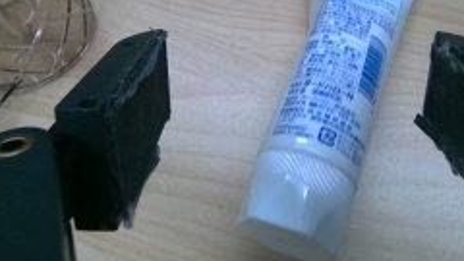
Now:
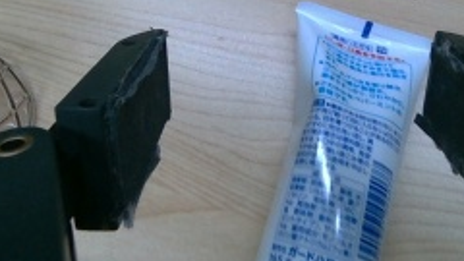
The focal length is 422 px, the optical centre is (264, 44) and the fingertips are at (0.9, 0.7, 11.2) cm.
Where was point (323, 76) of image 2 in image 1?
[330, 1]
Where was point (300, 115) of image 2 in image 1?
[310, 28]
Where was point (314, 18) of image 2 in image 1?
out of view
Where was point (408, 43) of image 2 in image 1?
out of view
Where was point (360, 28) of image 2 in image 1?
out of view
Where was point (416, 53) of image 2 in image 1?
out of view
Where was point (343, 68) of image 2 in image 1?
out of view
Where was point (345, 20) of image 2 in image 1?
out of view
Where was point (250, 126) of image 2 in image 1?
[271, 36]
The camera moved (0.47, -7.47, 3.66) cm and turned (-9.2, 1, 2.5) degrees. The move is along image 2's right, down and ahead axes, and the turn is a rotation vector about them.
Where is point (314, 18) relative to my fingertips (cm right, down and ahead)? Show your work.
Match in image 1: out of view, so can't triangulate
Estimated depth ≈ 17.9 cm
Right of the camera = (x − centre x) × depth / focal length = (314 − 264) × 17.9 / 422 = 2.1 cm
Down from the camera = (y − centre y) × depth / focal length = (18 − 44) × 17.9 / 422 = -1.1 cm
From the fingertips = (right, down, depth) − fingertips = (2.1, -1.1, 17.9) − (0.9, 0.7, 11.2) = (1.2, -1.8, 6.7) cm
Would the fingertips close on that exact spot? no
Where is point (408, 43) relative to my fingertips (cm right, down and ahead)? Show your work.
Match in image 1: out of view, so can't triangulate
Estimated depth ≈ 17.7 cm
Right of the camera = (x − centre x) × depth / focal length = (408 − 264) × 17.7 / 422 = 6.0 cm
Down from the camera = (y − centre y) × depth / focal length = (43 − 44) × 17.7 / 422 = 0.0 cm
From the fingertips = (right, down, depth) − fingertips = (6.0, 0.0, 17.7) − (0.9, 0.7, 11.2) = (5.1, -0.7, 6.5) cm
Would the fingertips close on that exact spot? no
